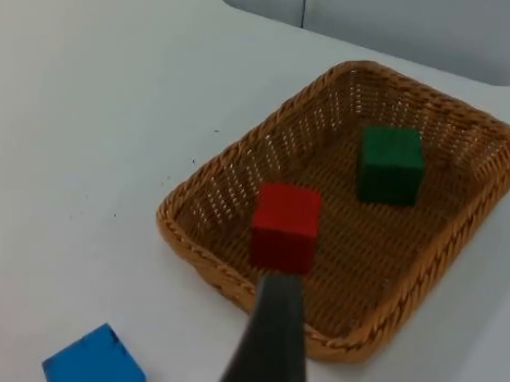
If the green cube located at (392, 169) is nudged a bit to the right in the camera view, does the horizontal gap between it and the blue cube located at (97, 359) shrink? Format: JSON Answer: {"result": "no"}
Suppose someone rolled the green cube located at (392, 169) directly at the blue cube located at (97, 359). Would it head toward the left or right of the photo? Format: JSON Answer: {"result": "left"}
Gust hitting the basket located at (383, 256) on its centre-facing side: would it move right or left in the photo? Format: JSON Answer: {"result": "right"}
